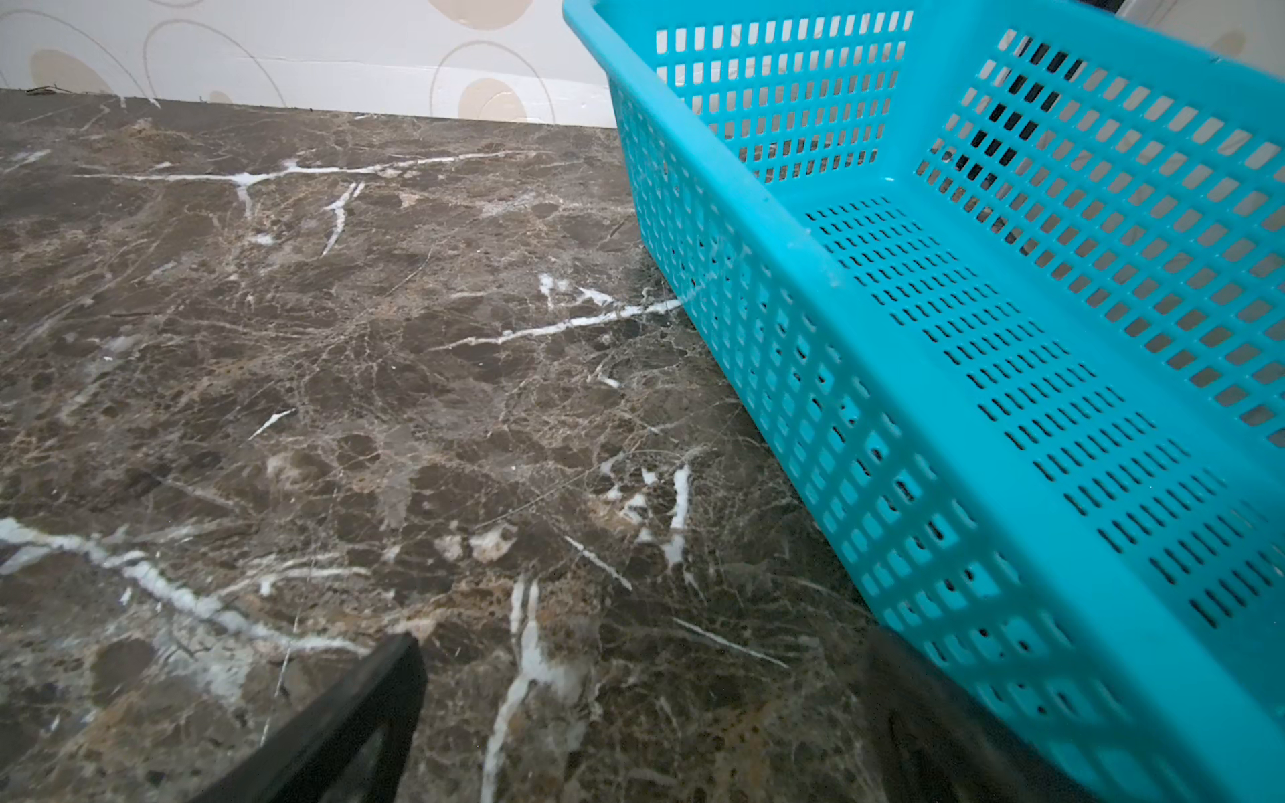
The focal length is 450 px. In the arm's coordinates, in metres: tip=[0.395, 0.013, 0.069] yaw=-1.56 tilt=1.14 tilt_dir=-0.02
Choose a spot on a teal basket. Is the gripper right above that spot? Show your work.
Teal basket: pixel (961, 215)
Spot straight below the gripper: (628, 697)
Gap right in the picture ~ 0.207 m
Gap up in the picture ~ 0.238 m
Picture right, in the arm's axes = (cos(yaw), sin(yaw)) = (cos(-1.56), sin(-1.56)) = (0.011, -1.000)
Picture up, in the arm's axes = (-sin(yaw), cos(yaw)) = (1.000, 0.011)
Move = gap right * picture right + gap up * picture up = 0.207 * (0.011, -1.000) + 0.238 * (1.000, 0.011) = (0.240, -0.204) m
Target = tip + move = (0.395, 0.013) + (0.240, -0.204) = (0.635, -0.191) m
Distance to move = sqrt(0.240**2 + (-0.204)**2) = 0.315 m
Lined up (within 0.02 m)? 0.315 >= 0.02, so no
